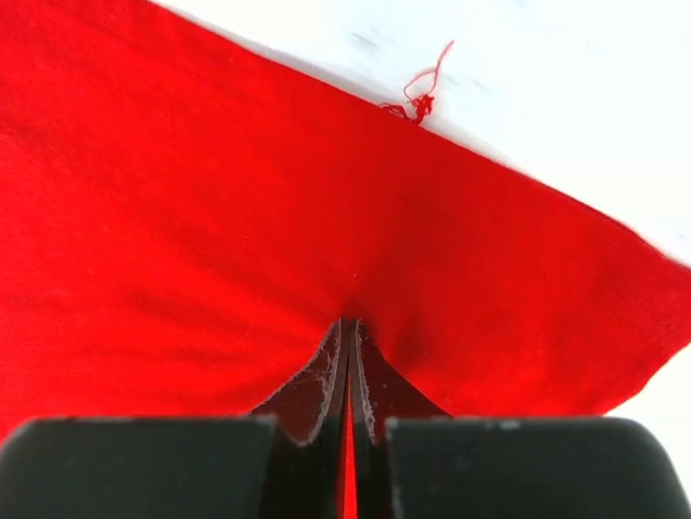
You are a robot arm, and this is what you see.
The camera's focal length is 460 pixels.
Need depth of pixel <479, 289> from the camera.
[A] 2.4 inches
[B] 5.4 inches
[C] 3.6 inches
[B]
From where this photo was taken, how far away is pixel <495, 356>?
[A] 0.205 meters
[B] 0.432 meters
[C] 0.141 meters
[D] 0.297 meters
[C]
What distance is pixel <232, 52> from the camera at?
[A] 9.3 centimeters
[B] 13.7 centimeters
[B]
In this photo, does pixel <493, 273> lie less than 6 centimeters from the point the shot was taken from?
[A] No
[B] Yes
[A]
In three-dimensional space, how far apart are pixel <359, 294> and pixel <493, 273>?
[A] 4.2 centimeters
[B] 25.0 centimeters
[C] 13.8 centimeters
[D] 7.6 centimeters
[A]
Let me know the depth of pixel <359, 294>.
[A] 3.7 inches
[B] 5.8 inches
[B]
